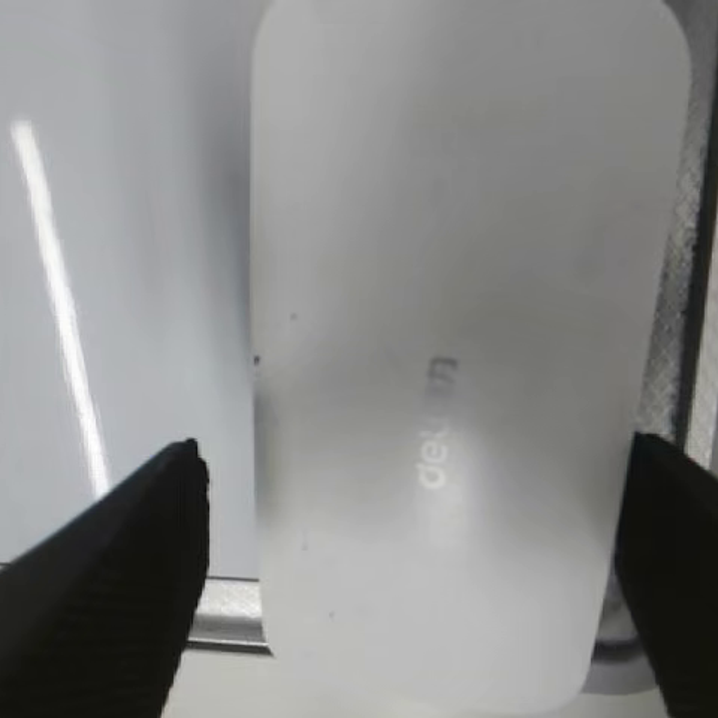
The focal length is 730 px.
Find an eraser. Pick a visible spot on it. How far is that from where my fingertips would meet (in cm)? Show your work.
Where the fingertips would meet: pixel (409, 485), depth ≈ 12.1 cm
Eraser: pixel (456, 344), depth ≈ 10.7 cm
Forward = object depth - fingertip depth = 10.7 - 12.1 = -1.4 cm
Right of the fingertips ≈ 0.7 cm
Down from the fingertips ≈ -2.4 cm
Total distance = sqrt(forward^2 + right^2 + down^2) = sqrt((-1.4)^2 + 0.7^2 + (-2.4)^2) = 2.9 cm
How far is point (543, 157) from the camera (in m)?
0.10
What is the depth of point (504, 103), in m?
0.10
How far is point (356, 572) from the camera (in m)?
0.12
